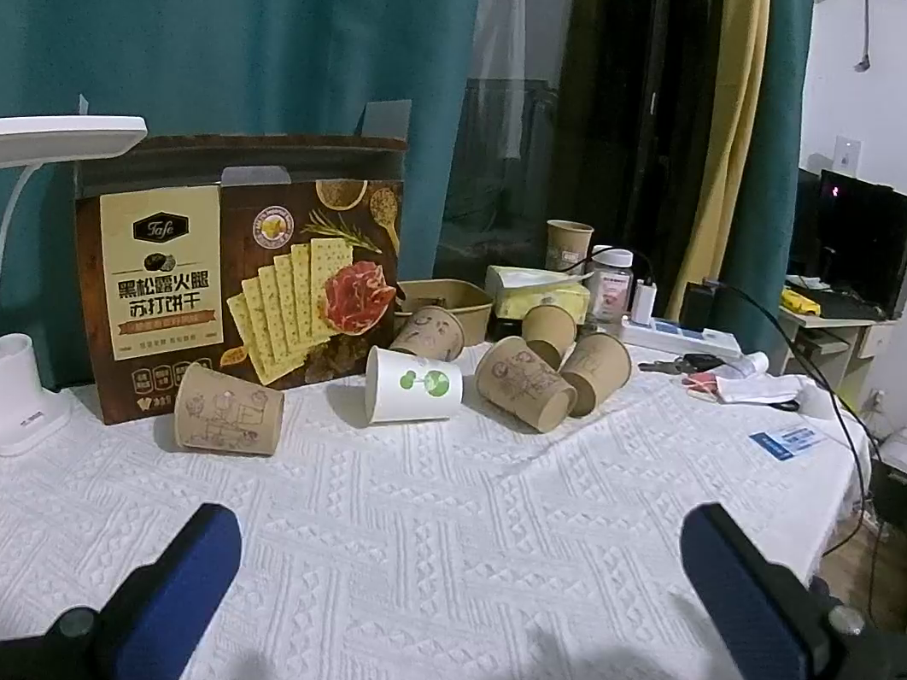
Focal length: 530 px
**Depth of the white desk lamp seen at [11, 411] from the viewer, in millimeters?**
360 mm

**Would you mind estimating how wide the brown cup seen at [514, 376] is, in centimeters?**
6.1 cm

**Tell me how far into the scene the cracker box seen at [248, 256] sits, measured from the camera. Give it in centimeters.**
45.5 cm

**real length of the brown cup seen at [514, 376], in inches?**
3.9 in

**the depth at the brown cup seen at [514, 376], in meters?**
0.509 m

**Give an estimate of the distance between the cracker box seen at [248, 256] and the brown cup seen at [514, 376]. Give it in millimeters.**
278 mm

